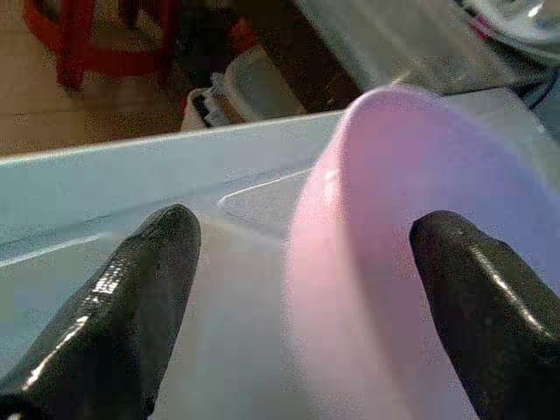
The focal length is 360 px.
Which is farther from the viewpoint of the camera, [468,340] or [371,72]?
[371,72]

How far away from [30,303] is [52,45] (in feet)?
3.406

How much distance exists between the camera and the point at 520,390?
0.060m

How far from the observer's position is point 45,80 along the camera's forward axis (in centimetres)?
88.0

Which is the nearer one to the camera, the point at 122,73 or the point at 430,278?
the point at 430,278

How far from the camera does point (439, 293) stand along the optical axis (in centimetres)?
8.5

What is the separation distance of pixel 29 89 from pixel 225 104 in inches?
20.61

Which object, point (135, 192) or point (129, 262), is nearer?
point (129, 262)

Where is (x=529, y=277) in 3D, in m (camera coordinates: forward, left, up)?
(0.066, -0.047, -0.013)

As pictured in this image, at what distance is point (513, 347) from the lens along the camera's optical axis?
2.36 inches

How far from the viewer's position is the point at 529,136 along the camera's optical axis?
39.7cm

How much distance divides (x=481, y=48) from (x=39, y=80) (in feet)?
3.146

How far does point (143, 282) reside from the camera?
2.57 inches

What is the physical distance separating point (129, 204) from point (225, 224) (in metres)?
0.033

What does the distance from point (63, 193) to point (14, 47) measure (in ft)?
3.486

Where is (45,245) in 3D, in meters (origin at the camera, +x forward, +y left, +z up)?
(0.096, 0.064, -0.011)

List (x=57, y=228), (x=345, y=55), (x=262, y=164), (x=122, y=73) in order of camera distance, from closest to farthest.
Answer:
(x=57, y=228), (x=262, y=164), (x=345, y=55), (x=122, y=73)

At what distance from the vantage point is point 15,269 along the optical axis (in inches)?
3.51

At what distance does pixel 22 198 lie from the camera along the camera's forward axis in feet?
0.320

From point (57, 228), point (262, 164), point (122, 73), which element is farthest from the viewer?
point (122, 73)

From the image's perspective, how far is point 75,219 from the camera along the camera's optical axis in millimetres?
104

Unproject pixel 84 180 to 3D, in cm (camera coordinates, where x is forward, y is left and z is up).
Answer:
(10.9, 6.1, 0.8)

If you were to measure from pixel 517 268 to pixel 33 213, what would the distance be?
0.388ft
